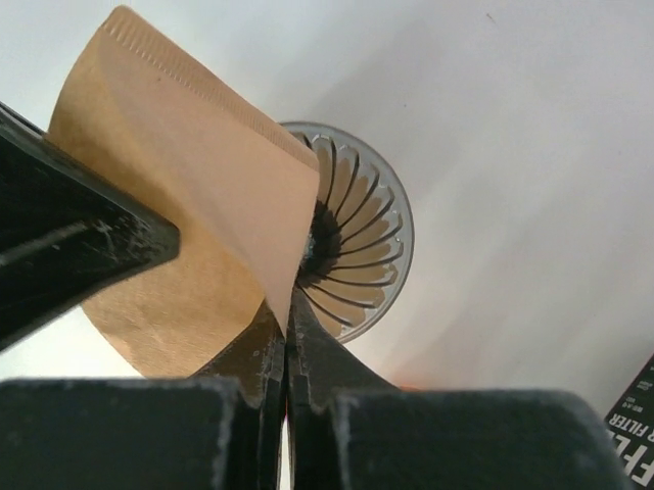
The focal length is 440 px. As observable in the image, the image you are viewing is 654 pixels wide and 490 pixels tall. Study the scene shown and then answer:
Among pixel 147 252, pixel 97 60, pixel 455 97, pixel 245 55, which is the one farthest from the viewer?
pixel 455 97

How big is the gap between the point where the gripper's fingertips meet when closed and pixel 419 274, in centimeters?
25.3

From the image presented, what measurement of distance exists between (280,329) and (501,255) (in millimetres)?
336

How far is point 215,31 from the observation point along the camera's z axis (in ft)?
1.208

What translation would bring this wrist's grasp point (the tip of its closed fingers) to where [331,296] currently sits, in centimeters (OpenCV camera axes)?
(1.6, 1.1, 9.5)

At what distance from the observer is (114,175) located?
125 mm

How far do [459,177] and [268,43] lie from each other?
0.662ft

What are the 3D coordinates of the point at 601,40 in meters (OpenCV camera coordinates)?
(0.248, -0.186, 0.418)

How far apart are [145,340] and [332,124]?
10.82 inches

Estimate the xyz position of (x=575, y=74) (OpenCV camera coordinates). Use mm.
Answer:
(223, -155, 414)

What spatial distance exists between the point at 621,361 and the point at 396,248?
31.0 cm

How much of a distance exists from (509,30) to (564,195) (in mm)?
156

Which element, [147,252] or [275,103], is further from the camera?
[275,103]

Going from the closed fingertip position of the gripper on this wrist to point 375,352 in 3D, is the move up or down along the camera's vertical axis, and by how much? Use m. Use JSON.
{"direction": "down", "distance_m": 0.074}

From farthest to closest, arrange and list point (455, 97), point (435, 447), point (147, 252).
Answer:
point (455, 97) > point (147, 252) > point (435, 447)

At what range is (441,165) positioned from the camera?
1.287ft

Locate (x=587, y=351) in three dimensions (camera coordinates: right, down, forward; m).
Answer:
(0.227, 0.094, 0.404)

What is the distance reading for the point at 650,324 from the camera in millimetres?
414

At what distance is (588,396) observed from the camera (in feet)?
1.320

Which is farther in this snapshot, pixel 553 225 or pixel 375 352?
pixel 553 225

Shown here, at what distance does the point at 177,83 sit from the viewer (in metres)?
0.121

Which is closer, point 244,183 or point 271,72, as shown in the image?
point 244,183

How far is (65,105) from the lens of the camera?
114 mm

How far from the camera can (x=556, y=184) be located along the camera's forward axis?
0.407 m

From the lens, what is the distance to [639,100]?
0.421 meters

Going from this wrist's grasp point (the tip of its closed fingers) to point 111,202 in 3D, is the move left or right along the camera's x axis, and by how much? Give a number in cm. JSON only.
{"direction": "left", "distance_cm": 4.5}

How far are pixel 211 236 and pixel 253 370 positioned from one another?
66 mm
